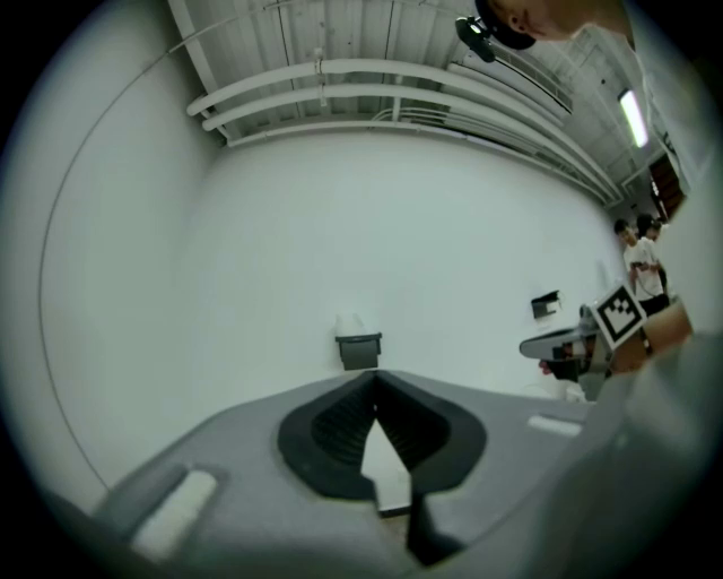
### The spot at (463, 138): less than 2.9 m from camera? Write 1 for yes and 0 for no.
1

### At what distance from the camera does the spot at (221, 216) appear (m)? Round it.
0.94 m

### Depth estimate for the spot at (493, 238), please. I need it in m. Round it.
1.01 m

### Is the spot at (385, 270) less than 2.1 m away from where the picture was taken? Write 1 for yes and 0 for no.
1

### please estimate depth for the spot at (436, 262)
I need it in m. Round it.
0.94 m

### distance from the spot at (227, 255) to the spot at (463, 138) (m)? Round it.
2.25 m

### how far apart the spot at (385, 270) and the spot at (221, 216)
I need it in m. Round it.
1.20 m

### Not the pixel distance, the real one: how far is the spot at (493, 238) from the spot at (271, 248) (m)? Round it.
1.44 m

